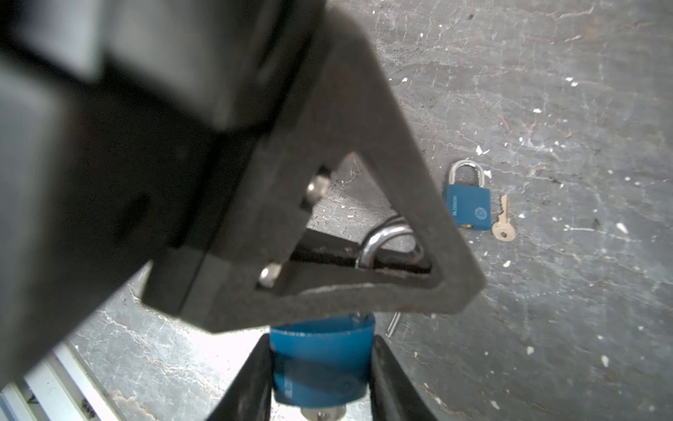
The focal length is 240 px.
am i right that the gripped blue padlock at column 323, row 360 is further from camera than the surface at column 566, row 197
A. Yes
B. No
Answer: B
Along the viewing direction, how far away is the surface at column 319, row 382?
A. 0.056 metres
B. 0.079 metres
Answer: B
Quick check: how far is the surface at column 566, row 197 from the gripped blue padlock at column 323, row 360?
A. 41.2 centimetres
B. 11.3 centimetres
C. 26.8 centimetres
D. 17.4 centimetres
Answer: C
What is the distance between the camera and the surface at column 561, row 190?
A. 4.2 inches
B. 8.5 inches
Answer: B
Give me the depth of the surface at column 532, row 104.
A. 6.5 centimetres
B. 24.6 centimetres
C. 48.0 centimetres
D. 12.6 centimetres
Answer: B
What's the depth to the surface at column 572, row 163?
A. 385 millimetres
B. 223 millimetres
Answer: B
